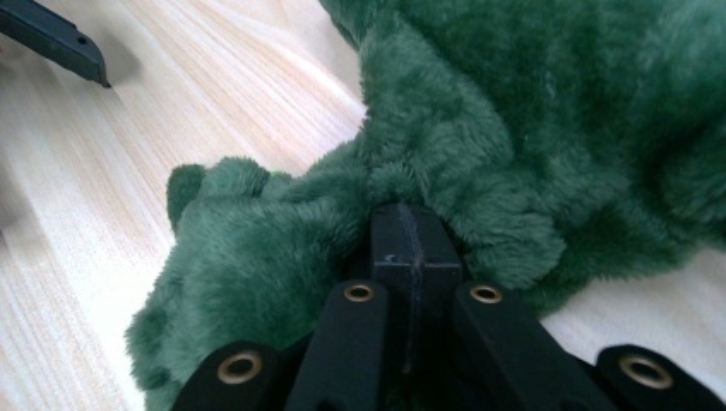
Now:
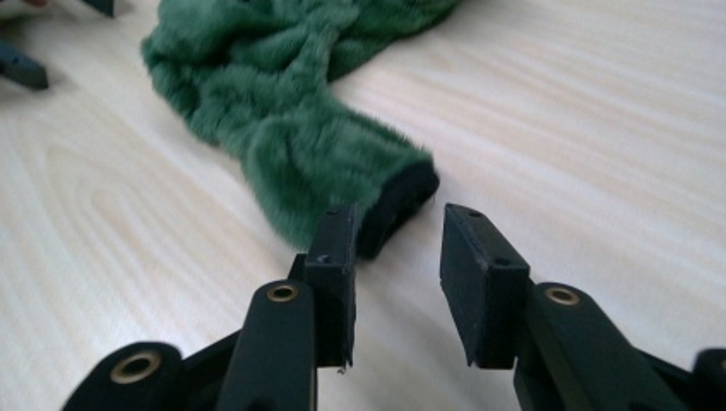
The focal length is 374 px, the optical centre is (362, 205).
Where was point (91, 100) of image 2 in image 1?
[59, 274]
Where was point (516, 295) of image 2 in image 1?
on the gripper
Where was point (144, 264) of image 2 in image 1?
out of view
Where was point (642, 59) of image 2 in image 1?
out of view
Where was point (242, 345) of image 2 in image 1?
on the gripper
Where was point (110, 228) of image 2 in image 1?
out of view
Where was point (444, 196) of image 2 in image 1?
out of view
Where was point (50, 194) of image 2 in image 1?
out of view
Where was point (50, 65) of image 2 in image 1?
[8, 175]
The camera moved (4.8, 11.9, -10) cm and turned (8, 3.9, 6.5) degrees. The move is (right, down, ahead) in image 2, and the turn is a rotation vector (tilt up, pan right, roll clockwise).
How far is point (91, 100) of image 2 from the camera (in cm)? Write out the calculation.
In image 1: (59, 274)
Lens distortion: small
Without the rotation = (59, 274) rotated by (-8, -3.9, -6.5) degrees = (13, 376)
Shift in y = 376 - 100 = 276 px
Pixels from centre = 376 - 205 = 171 px
Depth = (focal length × move down - pixels from centre × move ahead) / shift = (374 × 11.9 - 171 × (-10)) / 276 = (4450.6 - (-1710)) / 276 = 6160.6 / 276 = 22.3 cm
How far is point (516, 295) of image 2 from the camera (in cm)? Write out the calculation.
In image 1: it moves with the camera, so can't triangulate
Depth ≈ 7.1 cm
